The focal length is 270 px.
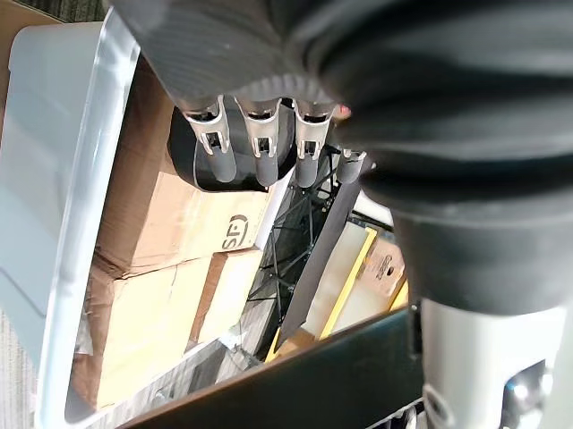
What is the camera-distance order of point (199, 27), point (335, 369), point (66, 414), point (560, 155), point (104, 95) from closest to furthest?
point (560, 155)
point (199, 27)
point (335, 369)
point (104, 95)
point (66, 414)

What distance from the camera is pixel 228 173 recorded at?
178mm

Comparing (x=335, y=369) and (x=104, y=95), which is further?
(x=104, y=95)

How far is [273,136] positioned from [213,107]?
42mm

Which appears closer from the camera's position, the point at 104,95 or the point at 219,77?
the point at 219,77

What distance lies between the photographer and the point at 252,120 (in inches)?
5.46

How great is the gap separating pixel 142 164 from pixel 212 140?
196 millimetres

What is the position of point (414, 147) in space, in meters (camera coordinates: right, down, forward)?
(0.022, -0.014, 0.050)

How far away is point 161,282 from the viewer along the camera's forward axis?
16.18 inches

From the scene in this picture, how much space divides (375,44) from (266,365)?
0.10m

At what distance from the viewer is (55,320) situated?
0.975ft

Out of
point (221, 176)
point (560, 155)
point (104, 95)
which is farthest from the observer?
point (104, 95)

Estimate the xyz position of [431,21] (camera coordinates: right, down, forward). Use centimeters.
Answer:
(2.0, -3.0, 4.0)

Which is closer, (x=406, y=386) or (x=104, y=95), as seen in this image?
(x=406, y=386)

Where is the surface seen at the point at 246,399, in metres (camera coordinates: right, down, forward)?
(-0.016, 0.058, 0.089)

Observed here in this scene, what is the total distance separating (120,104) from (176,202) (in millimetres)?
137

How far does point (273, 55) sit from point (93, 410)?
0.57m

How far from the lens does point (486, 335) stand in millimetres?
49

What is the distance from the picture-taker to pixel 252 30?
0.207 feet

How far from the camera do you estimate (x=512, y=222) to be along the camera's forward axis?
0.143 feet

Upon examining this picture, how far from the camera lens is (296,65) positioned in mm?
72

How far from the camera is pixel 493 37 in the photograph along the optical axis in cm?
3.8

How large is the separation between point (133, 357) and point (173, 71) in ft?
1.62
